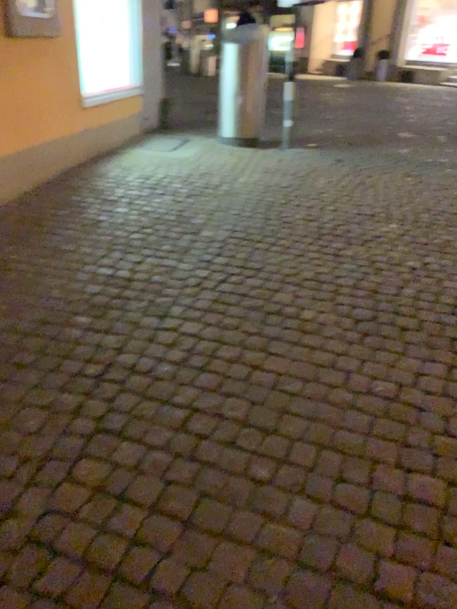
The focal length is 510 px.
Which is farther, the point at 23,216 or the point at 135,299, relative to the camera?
the point at 23,216

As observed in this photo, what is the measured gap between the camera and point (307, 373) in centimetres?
206

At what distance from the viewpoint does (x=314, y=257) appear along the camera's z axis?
3.13 meters

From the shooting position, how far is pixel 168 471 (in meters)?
1.60

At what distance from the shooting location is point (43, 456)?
165cm

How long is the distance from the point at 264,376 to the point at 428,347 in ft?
2.52

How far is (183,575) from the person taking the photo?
1281 millimetres

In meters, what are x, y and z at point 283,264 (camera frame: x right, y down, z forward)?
(0.33, -0.20, 3.02)

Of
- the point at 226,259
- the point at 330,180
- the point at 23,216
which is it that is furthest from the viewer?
the point at 330,180

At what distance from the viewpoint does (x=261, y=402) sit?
190cm

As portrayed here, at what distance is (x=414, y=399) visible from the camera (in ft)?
6.27

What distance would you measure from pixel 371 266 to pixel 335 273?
263 mm

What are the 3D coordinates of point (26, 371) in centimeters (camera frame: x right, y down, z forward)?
(-80, 29, 204)

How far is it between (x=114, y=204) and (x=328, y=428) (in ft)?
8.74

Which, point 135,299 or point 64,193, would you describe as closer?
point 135,299

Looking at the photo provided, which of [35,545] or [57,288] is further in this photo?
[57,288]

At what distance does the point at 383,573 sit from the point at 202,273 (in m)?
1.87

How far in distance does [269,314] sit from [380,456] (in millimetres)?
984

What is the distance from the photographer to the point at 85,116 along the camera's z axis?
16.0 ft

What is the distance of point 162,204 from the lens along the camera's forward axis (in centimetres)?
393

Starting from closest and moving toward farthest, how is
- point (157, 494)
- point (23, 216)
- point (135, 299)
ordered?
point (157, 494), point (135, 299), point (23, 216)

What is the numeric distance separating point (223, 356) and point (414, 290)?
4.01ft

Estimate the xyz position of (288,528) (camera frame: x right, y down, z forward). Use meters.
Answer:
(0.17, 0.64, 1.41)
